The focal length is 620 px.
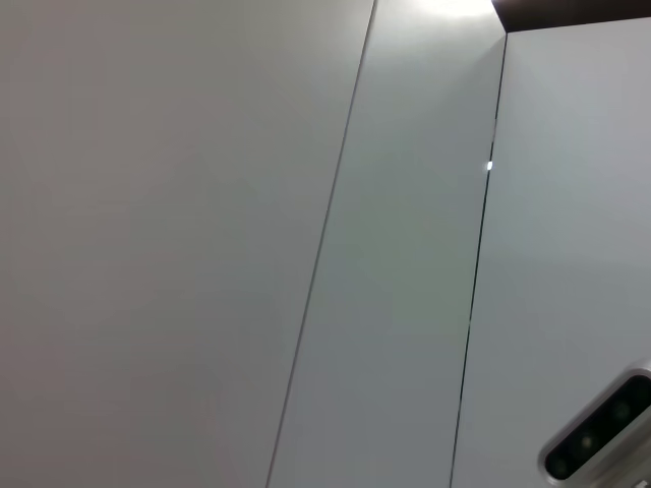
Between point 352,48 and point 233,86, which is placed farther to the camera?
point 352,48

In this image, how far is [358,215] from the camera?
2.113 feet

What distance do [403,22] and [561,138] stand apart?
0.293 metres

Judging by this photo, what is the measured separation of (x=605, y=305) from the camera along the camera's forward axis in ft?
2.509

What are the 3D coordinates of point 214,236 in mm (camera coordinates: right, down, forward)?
(-81, -8, 483)

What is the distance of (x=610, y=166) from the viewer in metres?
0.821

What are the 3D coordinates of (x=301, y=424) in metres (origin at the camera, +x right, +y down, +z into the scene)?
(-0.015, 0.157, 0.550)

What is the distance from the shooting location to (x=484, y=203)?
0.895 m

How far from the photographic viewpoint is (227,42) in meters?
0.510

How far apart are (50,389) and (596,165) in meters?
0.726

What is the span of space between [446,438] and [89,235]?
1.703ft

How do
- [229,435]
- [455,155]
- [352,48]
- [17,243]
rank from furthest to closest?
[455,155] > [352,48] > [229,435] > [17,243]

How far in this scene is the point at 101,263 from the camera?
0.406 meters

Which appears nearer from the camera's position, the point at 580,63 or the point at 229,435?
the point at 229,435

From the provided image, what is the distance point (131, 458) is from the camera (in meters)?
0.414

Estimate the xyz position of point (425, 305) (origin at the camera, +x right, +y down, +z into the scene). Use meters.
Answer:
(0.128, 0.070, 0.740)

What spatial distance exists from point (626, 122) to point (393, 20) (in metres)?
0.354

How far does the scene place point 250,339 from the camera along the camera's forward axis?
0.508 metres

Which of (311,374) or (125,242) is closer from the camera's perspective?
(125,242)

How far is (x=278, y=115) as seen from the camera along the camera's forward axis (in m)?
0.554

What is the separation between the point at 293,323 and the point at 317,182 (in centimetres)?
13.9

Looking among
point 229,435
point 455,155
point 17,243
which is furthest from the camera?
point 455,155

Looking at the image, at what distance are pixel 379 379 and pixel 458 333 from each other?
0.616ft
